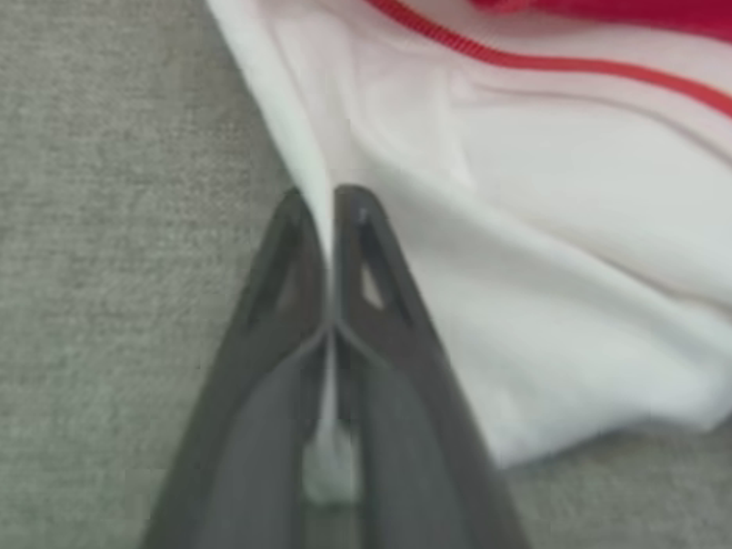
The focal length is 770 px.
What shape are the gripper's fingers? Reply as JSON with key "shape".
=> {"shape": "tapered"}
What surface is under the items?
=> They are on a grey, woven-looking fabric surface.
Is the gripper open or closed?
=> Closed on white fabric
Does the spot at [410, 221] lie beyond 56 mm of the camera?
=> yes
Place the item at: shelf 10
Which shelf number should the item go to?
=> Shelf 10
